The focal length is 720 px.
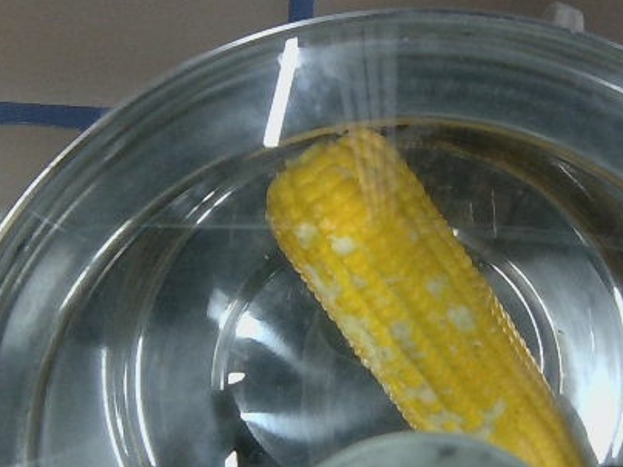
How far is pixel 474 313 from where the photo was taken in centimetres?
21.7

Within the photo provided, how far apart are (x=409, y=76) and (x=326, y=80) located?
21 millimetres

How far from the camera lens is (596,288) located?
0.257 m

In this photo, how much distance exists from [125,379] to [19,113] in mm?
125

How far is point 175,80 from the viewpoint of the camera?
0.567ft

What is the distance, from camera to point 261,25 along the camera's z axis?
0.298m

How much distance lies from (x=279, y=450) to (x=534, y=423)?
4.17 inches

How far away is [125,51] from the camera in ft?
0.991

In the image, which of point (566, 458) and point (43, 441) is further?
point (566, 458)

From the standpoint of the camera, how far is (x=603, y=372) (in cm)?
26.6

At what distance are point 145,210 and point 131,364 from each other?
0.099m

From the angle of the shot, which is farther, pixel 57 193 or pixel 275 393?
pixel 275 393

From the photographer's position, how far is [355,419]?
285mm

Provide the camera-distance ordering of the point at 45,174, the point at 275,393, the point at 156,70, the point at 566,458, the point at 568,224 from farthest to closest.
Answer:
the point at 156,70, the point at 275,393, the point at 568,224, the point at 566,458, the point at 45,174

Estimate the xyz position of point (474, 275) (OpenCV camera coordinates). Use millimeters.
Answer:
(51, 13, 224)

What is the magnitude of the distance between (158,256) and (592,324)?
16.1cm

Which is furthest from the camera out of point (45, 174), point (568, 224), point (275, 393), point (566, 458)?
point (275, 393)

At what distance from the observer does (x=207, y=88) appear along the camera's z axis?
0.175 m

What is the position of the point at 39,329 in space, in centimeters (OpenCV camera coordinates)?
(-7.0, 2.5, 19.0)

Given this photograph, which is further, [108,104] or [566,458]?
[108,104]

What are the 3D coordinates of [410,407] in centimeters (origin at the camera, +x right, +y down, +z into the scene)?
(3.2, 5.5, 22.6)

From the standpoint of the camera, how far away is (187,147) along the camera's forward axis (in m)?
0.180

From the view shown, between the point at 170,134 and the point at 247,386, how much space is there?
0.430ft
